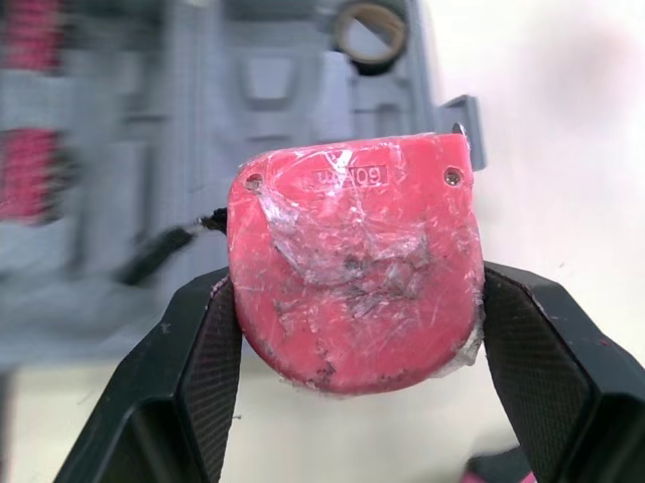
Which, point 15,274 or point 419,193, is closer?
point 419,193

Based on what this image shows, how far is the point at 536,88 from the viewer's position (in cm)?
23.6

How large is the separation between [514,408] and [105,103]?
22.0 centimetres

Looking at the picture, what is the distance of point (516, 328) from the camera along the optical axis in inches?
3.14

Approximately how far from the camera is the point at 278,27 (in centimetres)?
22.1

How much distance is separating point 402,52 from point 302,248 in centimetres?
17.8

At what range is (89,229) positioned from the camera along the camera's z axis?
184mm

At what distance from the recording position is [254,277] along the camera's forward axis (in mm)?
88

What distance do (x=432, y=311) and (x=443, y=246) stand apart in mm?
15

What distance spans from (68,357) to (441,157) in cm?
16.6

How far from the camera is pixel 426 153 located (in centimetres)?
9.1

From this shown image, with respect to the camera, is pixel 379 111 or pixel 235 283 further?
pixel 379 111

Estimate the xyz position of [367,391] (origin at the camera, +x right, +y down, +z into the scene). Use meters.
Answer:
(0.009, 0.033, 0.087)

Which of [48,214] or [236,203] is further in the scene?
[48,214]

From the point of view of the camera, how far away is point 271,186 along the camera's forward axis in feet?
0.30

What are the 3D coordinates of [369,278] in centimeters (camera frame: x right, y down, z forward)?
(1.0, 0.8, 8.6)

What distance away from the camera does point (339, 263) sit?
0.283 ft

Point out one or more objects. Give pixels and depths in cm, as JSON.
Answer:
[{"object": "red tape measure", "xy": [353, 257], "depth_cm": 8.6}]
